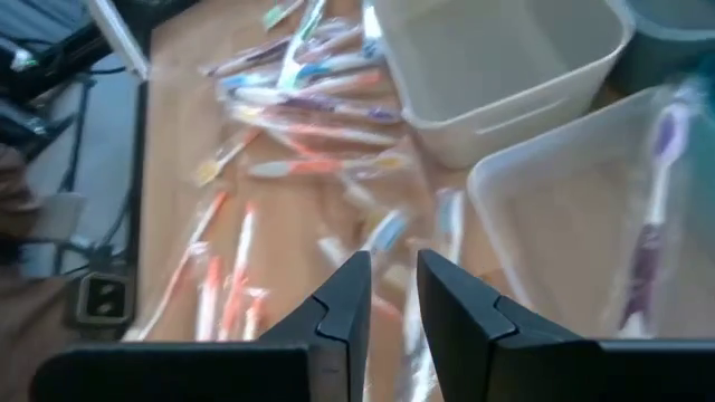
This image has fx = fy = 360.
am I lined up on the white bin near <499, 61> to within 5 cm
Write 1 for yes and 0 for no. 0
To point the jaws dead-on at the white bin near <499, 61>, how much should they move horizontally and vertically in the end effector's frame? 10.6 cm right, 5.9 cm up
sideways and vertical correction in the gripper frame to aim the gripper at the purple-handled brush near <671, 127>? 14.9 cm right, 2.6 cm up
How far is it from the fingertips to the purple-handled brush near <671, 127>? 17.8 cm
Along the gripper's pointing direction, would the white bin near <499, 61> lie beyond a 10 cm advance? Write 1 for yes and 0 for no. 1
